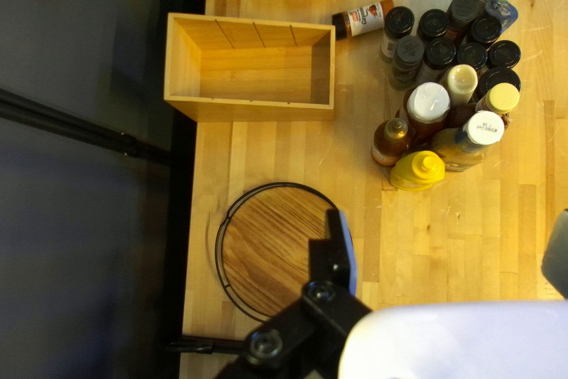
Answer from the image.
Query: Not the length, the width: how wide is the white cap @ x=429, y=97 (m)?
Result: 0.058
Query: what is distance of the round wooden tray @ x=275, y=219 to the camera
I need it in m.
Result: 0.654
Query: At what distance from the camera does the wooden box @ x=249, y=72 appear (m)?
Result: 0.701
